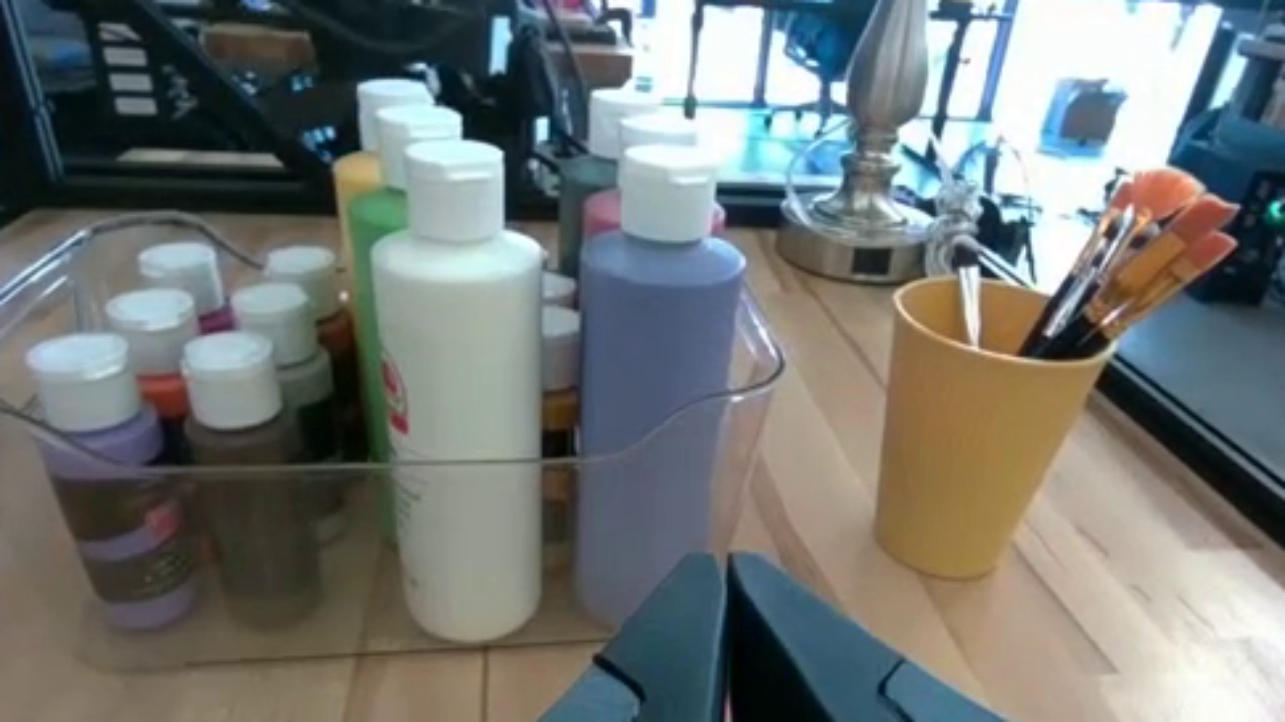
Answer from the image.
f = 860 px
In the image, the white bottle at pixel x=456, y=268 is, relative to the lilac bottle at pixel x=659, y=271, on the left.
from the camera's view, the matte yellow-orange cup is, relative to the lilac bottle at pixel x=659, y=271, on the right.
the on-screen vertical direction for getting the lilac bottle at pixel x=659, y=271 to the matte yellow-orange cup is down
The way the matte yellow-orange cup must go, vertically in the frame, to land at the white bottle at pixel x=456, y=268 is up.
